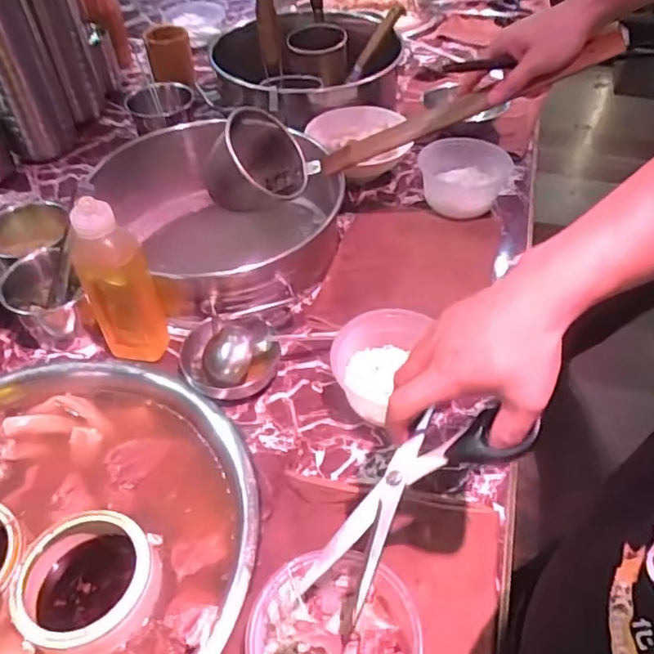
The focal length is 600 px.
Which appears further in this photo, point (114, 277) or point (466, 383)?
point (114, 277)

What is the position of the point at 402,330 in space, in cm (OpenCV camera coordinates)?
(8.9, 0.4, 70.5)

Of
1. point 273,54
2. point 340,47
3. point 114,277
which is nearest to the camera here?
point 114,277

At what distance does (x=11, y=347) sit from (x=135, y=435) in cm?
22.0

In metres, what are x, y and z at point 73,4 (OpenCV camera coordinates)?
(-0.478, -0.610, 1.134)

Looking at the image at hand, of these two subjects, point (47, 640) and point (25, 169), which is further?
point (25, 169)

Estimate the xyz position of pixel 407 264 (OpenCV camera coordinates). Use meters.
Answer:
(0.109, -0.085, 0.814)

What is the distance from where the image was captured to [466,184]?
0.878 metres

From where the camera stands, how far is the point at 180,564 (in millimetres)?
592

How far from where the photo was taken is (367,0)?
1.621m

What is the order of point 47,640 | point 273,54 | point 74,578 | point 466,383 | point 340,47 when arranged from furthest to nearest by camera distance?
point 340,47 → point 273,54 → point 74,578 → point 47,640 → point 466,383

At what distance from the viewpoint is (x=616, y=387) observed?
1.713 meters

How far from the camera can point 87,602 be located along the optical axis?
592 mm

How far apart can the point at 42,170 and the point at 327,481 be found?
31.46 inches

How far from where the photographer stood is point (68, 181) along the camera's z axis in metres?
1.049

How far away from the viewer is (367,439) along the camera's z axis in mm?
661

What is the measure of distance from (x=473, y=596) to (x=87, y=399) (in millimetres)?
491

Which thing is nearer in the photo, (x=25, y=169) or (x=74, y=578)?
(x=74, y=578)

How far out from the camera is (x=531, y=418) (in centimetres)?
40.5

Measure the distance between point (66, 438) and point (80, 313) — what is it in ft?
0.528

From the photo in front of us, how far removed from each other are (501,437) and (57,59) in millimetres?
1057

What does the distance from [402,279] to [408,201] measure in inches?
8.62

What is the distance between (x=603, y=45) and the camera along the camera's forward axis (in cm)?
66.9
